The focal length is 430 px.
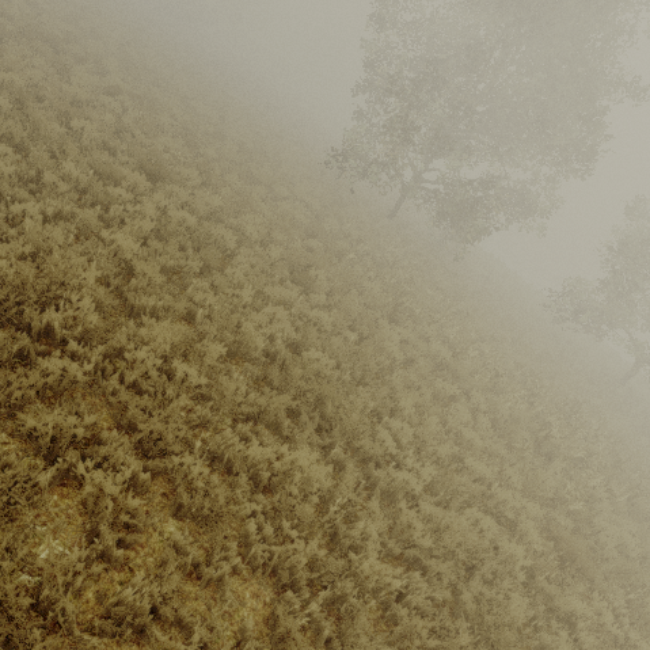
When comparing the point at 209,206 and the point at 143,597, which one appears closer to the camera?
the point at 143,597

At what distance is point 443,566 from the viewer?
217 inches

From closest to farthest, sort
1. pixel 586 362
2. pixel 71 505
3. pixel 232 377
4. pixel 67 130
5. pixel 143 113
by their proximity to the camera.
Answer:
pixel 71 505 → pixel 232 377 → pixel 67 130 → pixel 143 113 → pixel 586 362

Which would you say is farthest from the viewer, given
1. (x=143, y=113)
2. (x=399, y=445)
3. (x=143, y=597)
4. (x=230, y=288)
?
(x=143, y=113)

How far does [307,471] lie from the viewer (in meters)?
5.30

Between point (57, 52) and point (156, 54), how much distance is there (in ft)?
34.3

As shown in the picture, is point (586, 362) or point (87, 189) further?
point (586, 362)

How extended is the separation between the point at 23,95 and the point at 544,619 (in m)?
13.6

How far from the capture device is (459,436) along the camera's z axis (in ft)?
29.6

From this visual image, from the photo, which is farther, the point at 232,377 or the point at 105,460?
the point at 232,377

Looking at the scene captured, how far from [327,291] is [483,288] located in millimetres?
14741

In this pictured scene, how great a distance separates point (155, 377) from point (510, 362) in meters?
12.1

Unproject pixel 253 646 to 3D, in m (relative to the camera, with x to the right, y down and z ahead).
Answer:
(-0.65, 2.84, 3.74)

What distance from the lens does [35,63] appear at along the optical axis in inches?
463

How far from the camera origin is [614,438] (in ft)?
45.8

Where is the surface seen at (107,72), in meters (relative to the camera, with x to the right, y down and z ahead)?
(-8.25, -9.54, 15.94)

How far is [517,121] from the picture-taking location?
2112 centimetres

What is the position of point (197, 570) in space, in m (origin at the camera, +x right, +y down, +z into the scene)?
(-1.26, 2.40, 4.11)

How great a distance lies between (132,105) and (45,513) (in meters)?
14.4

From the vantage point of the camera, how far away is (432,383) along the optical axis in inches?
397

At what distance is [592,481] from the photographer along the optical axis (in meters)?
10.4

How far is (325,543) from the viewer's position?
5.34 metres

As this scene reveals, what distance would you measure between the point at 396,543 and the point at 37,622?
14.0 feet
